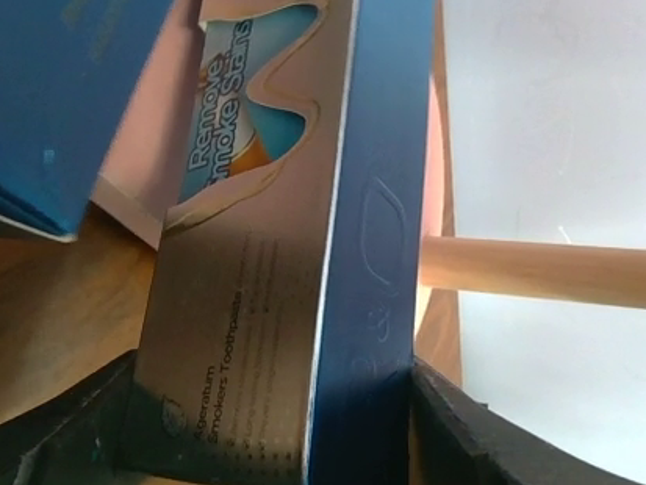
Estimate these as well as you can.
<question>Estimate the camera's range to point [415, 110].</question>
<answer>That's 0.143 meters.</answer>
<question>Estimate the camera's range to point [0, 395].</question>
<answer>That's 0.147 meters.</answer>
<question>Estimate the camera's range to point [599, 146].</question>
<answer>That's 0.503 meters.</answer>
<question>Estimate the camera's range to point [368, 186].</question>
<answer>That's 0.124 meters.</answer>
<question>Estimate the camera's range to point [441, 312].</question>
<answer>That's 0.503 meters.</answer>
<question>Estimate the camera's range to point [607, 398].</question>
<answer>That's 0.596 meters.</answer>
